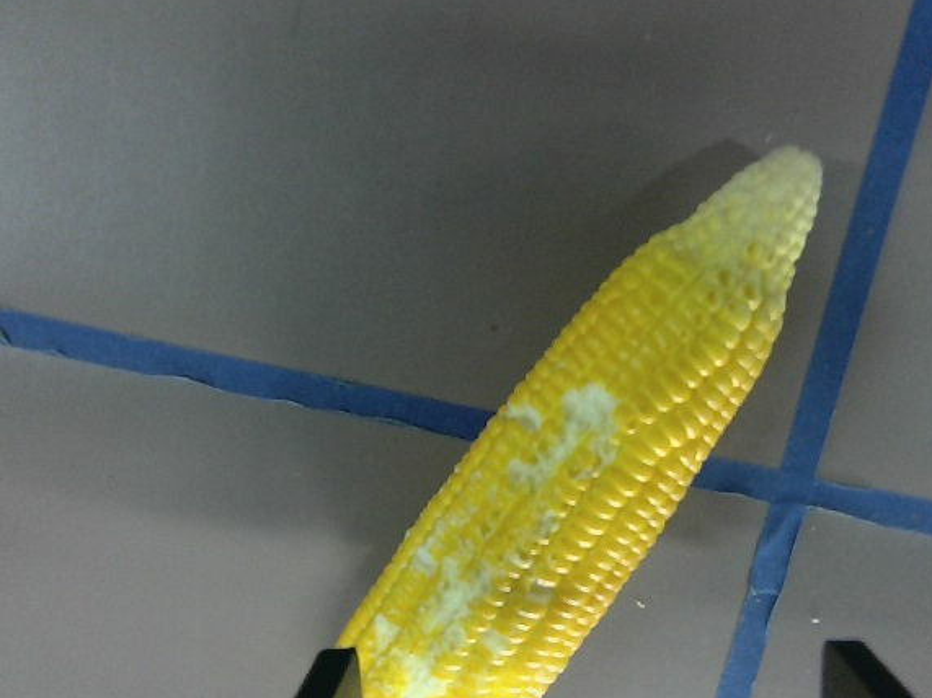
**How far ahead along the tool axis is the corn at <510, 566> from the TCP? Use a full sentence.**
Measured along the approach axis, the fingertips are short of the corn at <510, 566> by 0.012 meters.

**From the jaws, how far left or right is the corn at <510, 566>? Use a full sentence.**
The left/right displacement of the corn at <510, 566> relative to the tool tip is 0.016 meters left.

